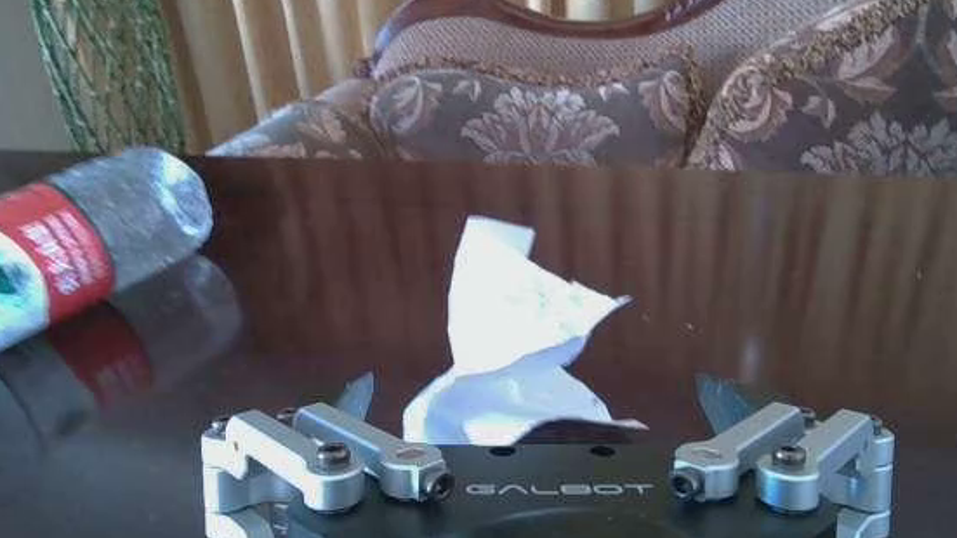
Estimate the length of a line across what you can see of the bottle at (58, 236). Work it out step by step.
Actual size ≈ 6.2 cm
Edges: (32, 184), (92, 305)
Size in the image = √((92 - 32)² + (305 - 184)²) = 135 px
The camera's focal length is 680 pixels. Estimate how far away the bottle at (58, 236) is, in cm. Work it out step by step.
Depth = focal length × actual size / size in the image = 680 × 6.2 / 135 = 31.2 cm
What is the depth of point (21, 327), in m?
0.290
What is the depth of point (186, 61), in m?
2.512
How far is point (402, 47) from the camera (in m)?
1.635
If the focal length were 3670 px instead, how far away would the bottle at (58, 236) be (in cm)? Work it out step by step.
Depth = focal length × actual size / size in the image = 3670 × 6.2 / 135 = 168.5 cm
